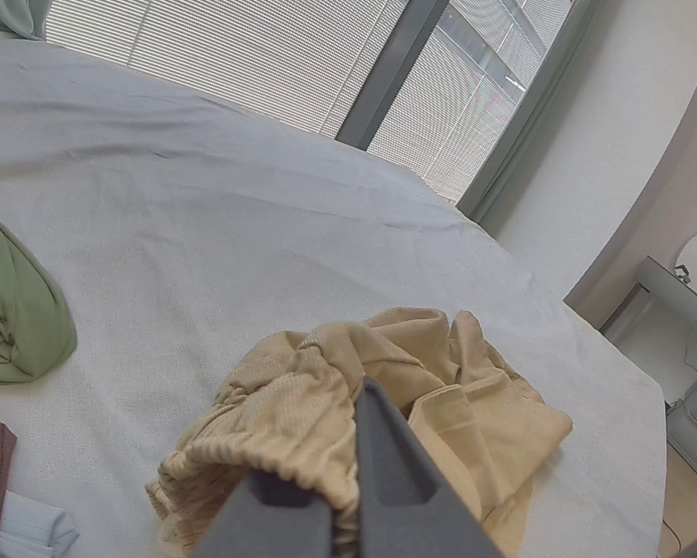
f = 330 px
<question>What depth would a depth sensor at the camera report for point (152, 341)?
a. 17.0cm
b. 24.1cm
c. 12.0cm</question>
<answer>b.</answer>
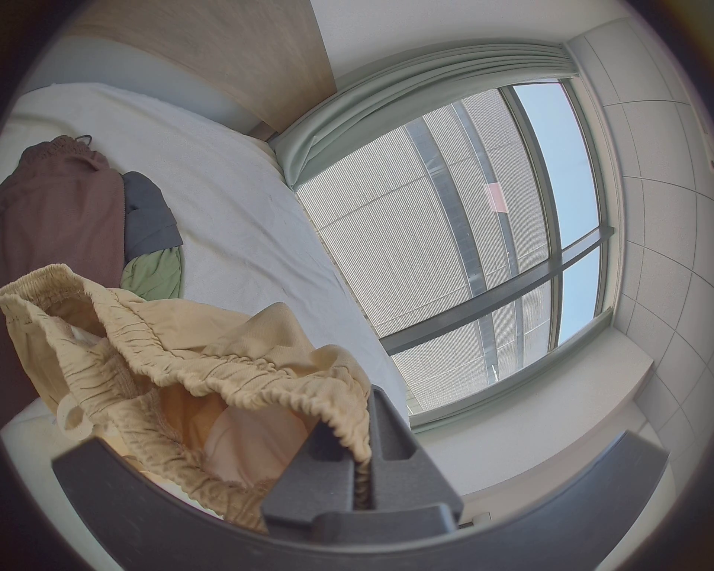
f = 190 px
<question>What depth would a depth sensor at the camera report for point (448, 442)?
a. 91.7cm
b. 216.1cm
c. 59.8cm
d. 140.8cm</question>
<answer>d.</answer>
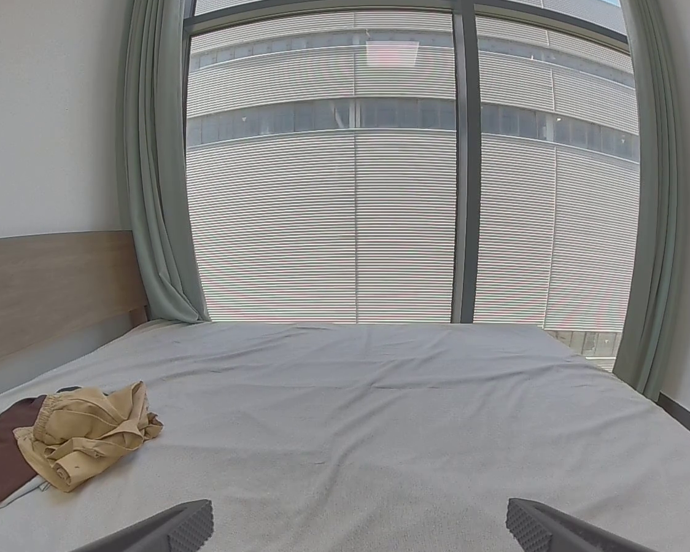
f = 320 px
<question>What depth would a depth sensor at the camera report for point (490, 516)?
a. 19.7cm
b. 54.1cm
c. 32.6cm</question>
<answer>c.</answer>
